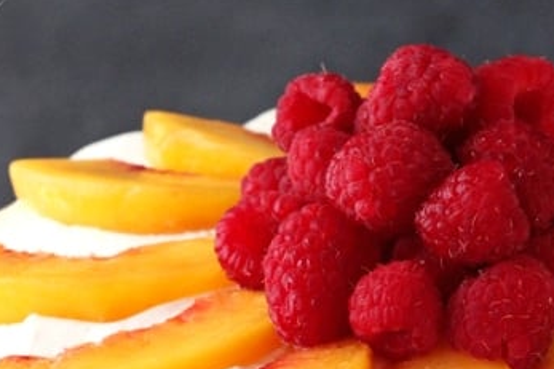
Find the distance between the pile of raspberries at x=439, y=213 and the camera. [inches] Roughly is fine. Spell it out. twenty-one inches
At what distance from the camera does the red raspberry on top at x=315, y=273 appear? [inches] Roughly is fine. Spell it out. twenty-two inches
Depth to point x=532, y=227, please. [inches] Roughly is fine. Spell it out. twenty-two inches
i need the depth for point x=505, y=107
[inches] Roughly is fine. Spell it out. twenty-three inches
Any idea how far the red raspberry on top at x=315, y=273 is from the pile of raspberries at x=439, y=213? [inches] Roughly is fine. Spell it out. one inch
